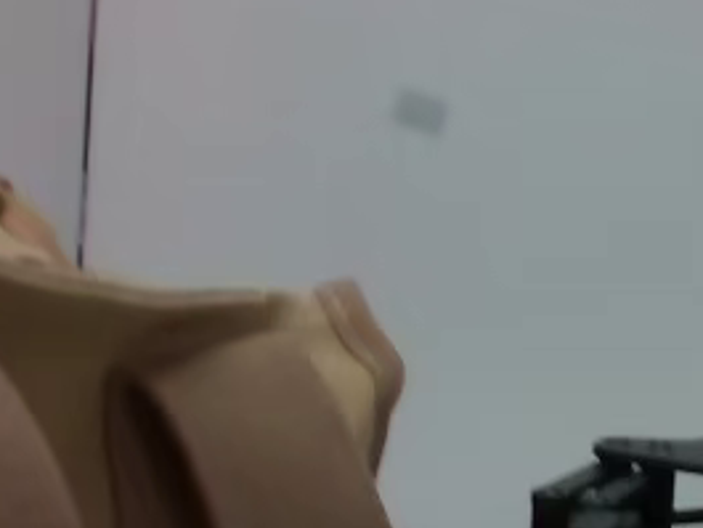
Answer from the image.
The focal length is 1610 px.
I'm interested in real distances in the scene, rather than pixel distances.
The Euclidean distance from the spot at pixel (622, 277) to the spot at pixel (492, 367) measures 8.8 cm.
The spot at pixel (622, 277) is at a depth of 86.4 cm.
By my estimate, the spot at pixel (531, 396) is 88.1 cm from the camera.
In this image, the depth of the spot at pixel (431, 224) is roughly 88.7 cm.
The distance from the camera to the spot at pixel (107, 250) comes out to 93.6 cm.
